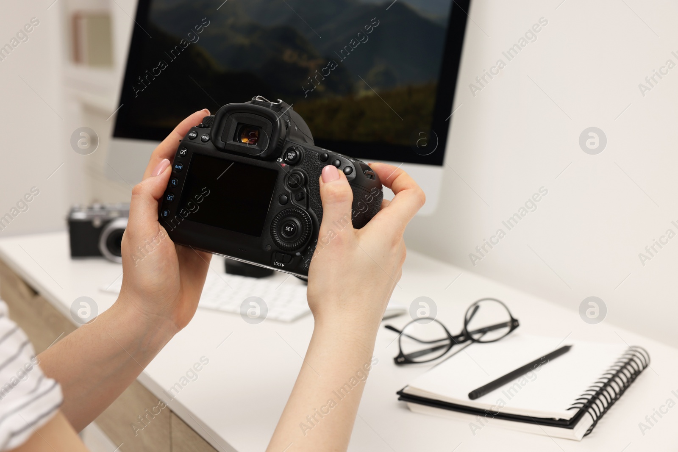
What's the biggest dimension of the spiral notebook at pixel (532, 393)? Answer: 7.8 inches
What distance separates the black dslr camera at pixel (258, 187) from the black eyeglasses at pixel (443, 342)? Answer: 9.0 inches
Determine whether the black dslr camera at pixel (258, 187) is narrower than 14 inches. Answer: Yes
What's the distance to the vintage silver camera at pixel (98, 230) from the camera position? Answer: 35.9 inches
